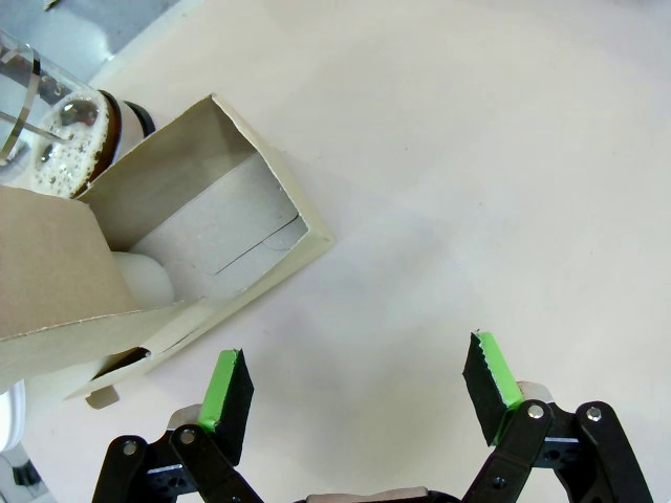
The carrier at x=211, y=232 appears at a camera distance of 254 millimeters.
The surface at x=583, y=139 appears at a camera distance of 223 millimeters.
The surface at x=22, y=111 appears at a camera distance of 134 millimeters.
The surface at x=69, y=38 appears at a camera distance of 291 millimeters.
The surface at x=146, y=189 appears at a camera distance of 204 millimeters.
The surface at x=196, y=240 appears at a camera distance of 255 millimeters.
